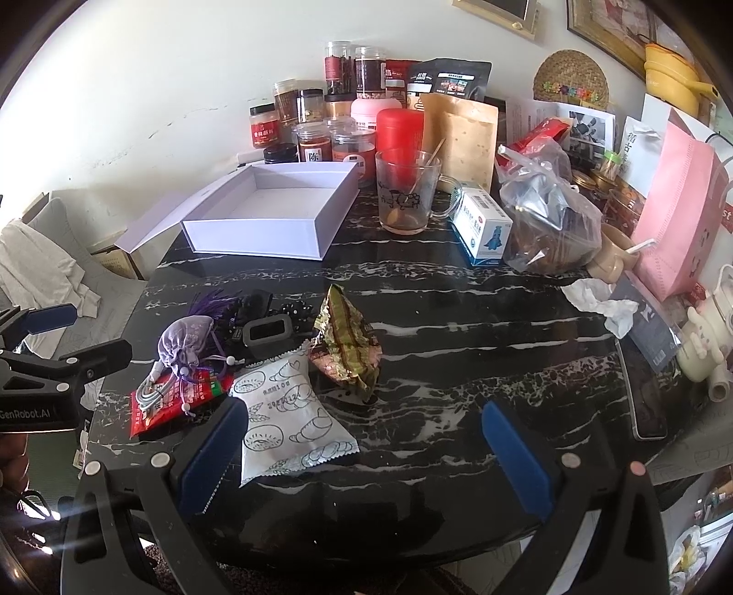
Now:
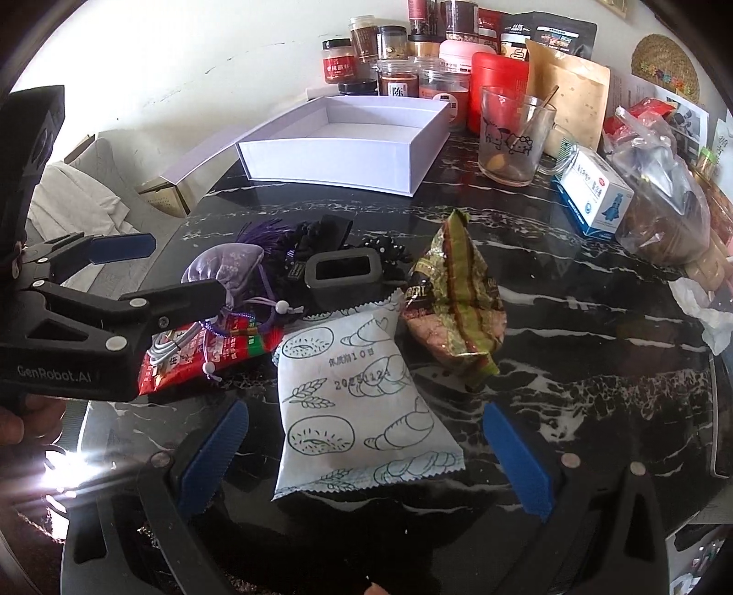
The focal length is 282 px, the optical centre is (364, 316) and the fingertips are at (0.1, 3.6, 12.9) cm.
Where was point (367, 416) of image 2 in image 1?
[289, 422]
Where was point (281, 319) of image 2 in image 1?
[231, 368]
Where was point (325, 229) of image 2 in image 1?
[254, 300]
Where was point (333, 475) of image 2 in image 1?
[276, 465]
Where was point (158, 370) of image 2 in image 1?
[147, 414]
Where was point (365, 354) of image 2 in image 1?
[284, 385]
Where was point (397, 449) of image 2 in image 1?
[310, 441]
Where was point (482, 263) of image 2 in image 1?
[357, 316]
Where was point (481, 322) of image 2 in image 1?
[360, 355]
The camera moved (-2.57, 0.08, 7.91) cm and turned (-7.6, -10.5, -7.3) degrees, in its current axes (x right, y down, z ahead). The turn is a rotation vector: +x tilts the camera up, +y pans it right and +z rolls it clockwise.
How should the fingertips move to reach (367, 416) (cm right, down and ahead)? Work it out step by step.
Match in image 1: (289, 422)
Lens distortion: too large to triangulate
Depth by eye ~ 11.5 cm
Right of the camera ~ 0.1 cm
Down from the camera ~ 4.3 cm
Offset = (right, down, depth) - fingertips = (0.1, 4.3, 11.5) - (0.1, 3.6, 12.9) = (0.0, 0.7, -1.4) cm
Between the fingers? yes
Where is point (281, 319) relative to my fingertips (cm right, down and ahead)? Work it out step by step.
Match in image 1: (231, 368)
Lens distortion: small
Corrected for the turn = (231, 368) rotated by (7.6, 10.5, 7.3) degrees = (288, 315)
Disparity in x = 288 - 281 = 7 px, too small to triangulate
Depth by eye ~ 15.8 cm
Right of the camera ~ -4.8 cm
Down from the camera ~ 0.2 cm
Offset = (right, down, depth) - fingertips = (-4.8, 0.2, 15.8) - (0.1, 3.6, 12.9) = (-4.9, -3.4, 2.9) cm
Between the fingers? no
